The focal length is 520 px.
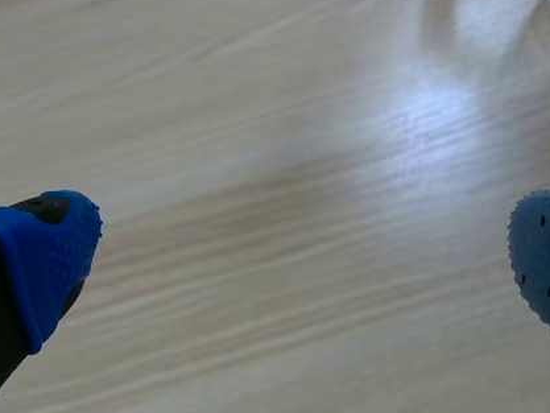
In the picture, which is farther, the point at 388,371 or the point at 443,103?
the point at 443,103

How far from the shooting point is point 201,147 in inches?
9.93

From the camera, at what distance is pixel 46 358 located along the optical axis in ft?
0.728

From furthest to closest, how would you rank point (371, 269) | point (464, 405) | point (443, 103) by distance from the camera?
point (443, 103)
point (371, 269)
point (464, 405)

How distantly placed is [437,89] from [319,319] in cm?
12.6

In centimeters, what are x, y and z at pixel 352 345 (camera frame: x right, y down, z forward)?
(3.2, 5.7, 21.5)

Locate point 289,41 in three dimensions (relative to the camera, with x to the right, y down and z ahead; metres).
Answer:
(0.007, -0.087, 0.270)

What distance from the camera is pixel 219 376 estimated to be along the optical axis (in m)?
0.214

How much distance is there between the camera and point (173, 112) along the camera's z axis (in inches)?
10.26

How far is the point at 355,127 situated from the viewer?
249 mm

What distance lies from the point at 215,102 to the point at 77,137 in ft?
0.238

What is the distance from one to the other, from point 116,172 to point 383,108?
0.133 metres

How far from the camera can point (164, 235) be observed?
23.8 centimetres

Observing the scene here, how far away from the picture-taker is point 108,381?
21.7cm

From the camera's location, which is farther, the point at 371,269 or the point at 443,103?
the point at 443,103

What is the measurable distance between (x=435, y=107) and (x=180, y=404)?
0.177 meters

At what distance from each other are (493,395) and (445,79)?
145mm

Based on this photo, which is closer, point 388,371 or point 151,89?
point 388,371

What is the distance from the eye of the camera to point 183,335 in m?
0.221

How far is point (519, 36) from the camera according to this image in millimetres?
260

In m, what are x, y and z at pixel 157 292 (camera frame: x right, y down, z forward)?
(-0.052, 0.038, 0.229)

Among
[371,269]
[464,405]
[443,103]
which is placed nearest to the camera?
[464,405]
